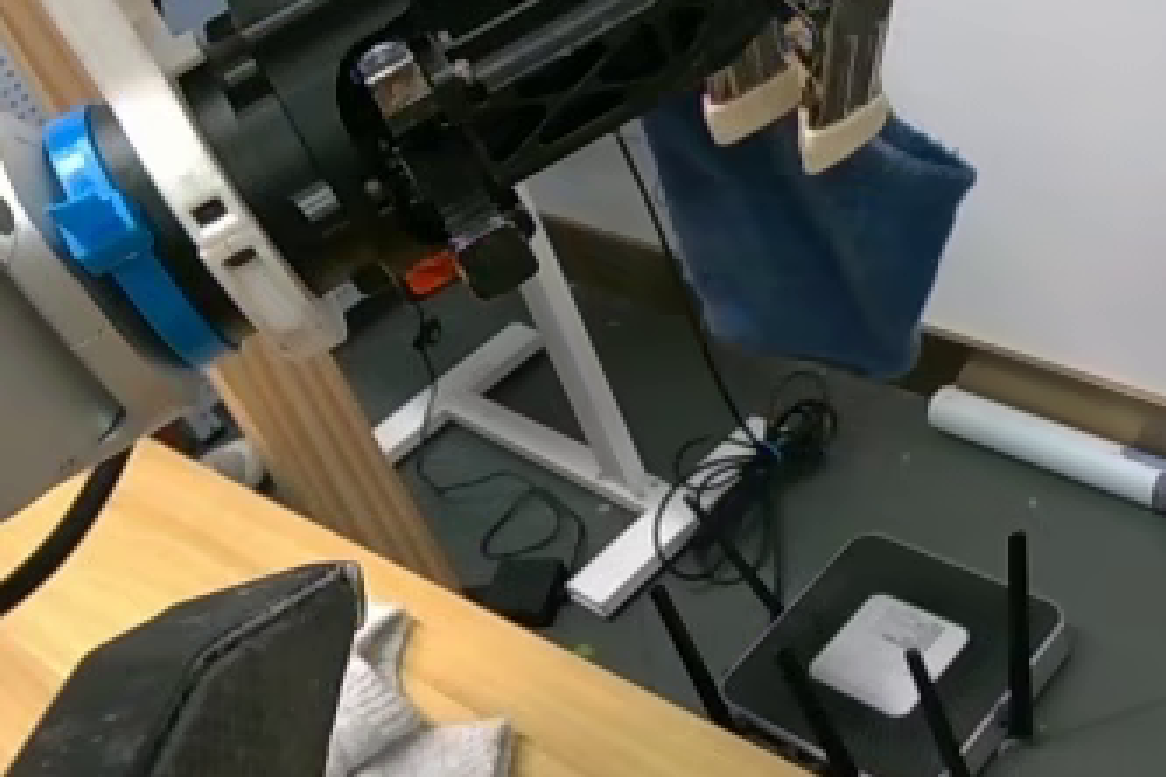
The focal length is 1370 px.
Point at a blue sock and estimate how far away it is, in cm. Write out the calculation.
Pixel: (810, 264)
Edge pixels: (667, 203), (935, 258)
Apparent size = √((935 − 667)² + (258 − 203)²) = 274 px
True size ≈ 6.1 cm
Distance from the camera = focal length × true size ÷ apparent size = 1370 × 6.1 ÷ 274 = 30.5 cm
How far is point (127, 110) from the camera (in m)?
0.221
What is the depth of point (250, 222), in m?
0.224
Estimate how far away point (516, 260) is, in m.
0.233
